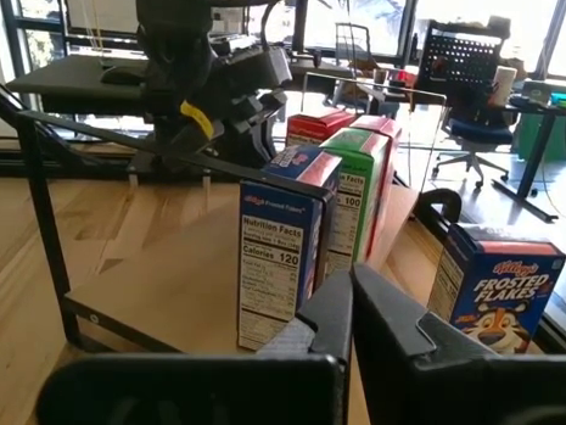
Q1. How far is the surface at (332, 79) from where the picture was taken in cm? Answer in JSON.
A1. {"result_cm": 97.6}

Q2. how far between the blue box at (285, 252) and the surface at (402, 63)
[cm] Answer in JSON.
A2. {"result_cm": 357.1}

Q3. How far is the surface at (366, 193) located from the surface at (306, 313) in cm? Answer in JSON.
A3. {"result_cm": 22.6}

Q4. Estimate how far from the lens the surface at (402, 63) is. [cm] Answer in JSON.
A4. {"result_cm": 337.1}

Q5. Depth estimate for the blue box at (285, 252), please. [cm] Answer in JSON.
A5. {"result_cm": 22.2}

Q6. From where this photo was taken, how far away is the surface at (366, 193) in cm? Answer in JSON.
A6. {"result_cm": 28.9}

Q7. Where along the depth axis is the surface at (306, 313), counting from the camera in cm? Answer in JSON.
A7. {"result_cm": 7.4}

